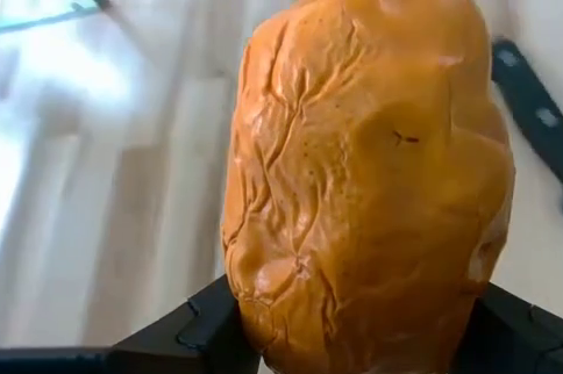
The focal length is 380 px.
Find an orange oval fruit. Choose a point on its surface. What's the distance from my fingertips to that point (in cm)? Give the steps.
Where the fingertips would meet: pixel (346, 277), depth ~ 11.0 cm
Orange oval fruit: pixel (366, 199), depth ~ 5.9 cm
Forward = object depth - fingertip depth = 5.9 - 11.0 = -5.1 cm
Right of the fingertips ~ -0.1 cm
Down from the fingertips ~ -2.1 cm
Total distance = sqrt(forward**2 + right**2 + down**2) = sqrt((-5.1)**2 + (-0.1)**2 + (-2.1)**2) = 5.5 cm
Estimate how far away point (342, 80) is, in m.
0.06
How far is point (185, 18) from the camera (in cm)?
29.9
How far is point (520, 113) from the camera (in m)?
0.20
